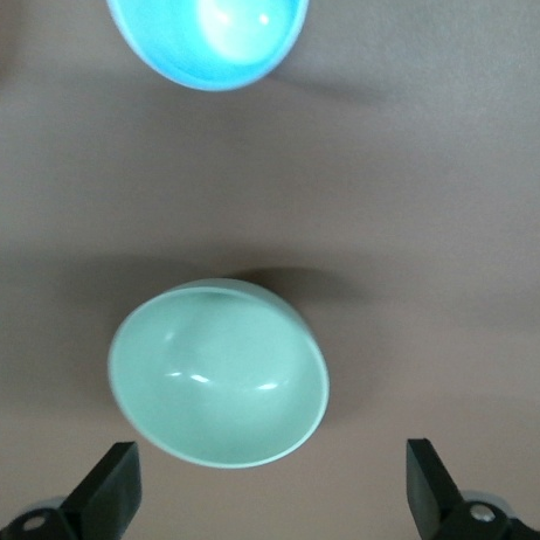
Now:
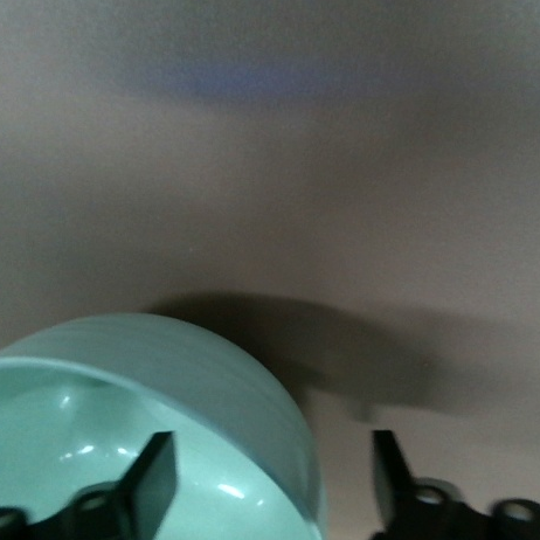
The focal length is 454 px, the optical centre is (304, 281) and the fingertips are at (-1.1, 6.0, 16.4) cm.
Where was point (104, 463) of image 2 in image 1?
[186, 385]
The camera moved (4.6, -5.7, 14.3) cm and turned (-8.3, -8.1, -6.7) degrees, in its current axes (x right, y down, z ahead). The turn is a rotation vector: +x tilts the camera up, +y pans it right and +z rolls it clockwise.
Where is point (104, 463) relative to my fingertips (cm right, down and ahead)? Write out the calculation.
Same point in image 1: (186, 385)
Lens distortion: small
With the camera's turn undone = (186, 385) rotated by (8.3, 8.1, 6.7) degrees = (247, 306)
Disparity in y = 306 - 463 = -157 px
Pixels from centre = 306 - 281 = 25 px
Depth = (focal length * move down - pixels from centre * move ahead) / disparity = (454 * (-5.7) - 25 * 14.3) / (-157) = (-2587.8 - 357.5) / (-157) = -2945.3 / (-157) = 18.8 cm
Right of the camera = (x - centre x) * depth / focal length = (104 - 304) * 18.8 / 454 = -8.3 cm
Down from the camera = (y - centre y) * depth / focal length = (463 - 281) * 18.8 / 454 = 7.5 cm
From the fingertips = (right, down, depth) - fingertips = (-8.3, 7.5, 18.8) - (-1.1, 6.0, 16.4) = (-7.2, 1.5, 2.4) cm
If I closed now, would that point be between the fingertips? no
